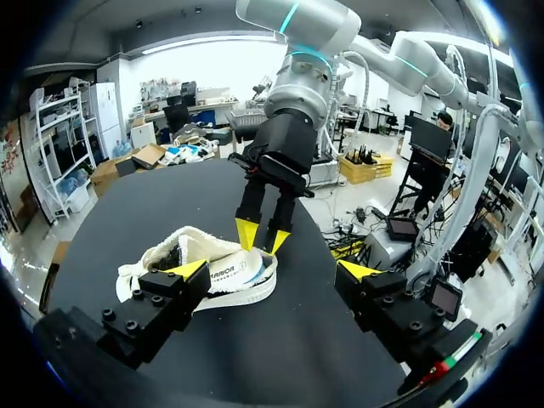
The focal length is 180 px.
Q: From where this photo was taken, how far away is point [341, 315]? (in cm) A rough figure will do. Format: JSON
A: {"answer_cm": 21}
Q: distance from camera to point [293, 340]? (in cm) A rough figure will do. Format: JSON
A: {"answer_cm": 18}
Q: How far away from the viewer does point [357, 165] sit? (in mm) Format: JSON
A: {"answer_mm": 1980}
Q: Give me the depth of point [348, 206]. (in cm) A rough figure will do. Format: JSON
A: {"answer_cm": 172}
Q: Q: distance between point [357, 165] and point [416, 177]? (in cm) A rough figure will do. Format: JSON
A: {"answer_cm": 77}
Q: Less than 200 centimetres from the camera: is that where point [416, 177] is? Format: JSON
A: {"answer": true}
